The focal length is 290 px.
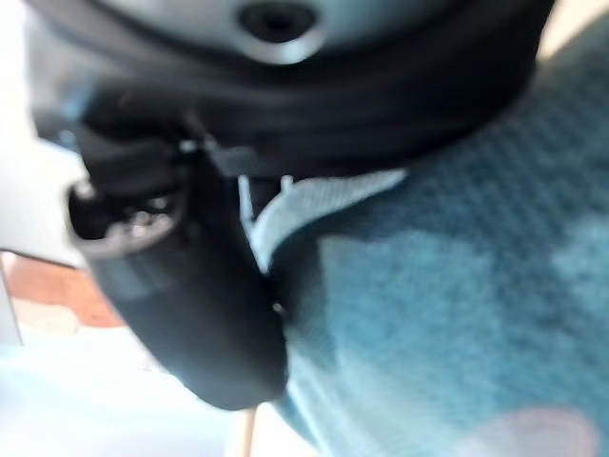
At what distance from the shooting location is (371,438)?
0.254 ft

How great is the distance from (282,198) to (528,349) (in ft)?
0.212

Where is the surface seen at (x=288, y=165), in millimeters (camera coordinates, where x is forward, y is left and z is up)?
(63, 3, 16)

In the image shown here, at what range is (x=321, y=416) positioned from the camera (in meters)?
0.086

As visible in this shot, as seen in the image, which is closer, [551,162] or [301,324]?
[551,162]

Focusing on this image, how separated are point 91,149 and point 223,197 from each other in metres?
0.025

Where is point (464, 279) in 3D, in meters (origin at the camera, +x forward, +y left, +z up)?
(0.057, -0.032, -0.008)

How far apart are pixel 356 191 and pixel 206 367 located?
6.0cm

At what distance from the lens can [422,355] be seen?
61mm

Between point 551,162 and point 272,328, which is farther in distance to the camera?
point 272,328

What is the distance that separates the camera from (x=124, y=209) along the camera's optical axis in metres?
0.060

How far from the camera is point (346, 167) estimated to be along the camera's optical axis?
6.4cm

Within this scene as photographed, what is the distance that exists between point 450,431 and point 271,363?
0.045m

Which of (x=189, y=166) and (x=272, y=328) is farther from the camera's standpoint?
(x=272, y=328)

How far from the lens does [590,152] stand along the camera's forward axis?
0.049m

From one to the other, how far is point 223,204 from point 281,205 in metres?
0.023

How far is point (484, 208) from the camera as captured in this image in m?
0.059

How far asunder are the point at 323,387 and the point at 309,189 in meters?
0.054

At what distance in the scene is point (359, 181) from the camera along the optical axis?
69 mm

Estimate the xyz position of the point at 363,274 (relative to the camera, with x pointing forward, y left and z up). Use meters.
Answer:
(0.068, -0.014, -0.009)

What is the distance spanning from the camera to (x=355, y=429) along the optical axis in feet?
0.262
